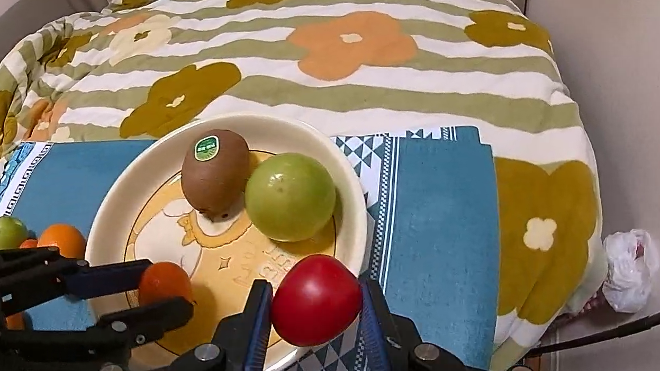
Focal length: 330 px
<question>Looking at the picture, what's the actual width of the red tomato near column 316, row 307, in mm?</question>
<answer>About 34mm</answer>
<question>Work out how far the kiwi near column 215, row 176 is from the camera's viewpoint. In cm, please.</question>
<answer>About 21cm</answer>
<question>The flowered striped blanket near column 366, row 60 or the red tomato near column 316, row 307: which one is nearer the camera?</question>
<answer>The red tomato</answer>
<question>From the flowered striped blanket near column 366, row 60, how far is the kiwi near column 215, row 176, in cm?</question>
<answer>About 52cm</answer>
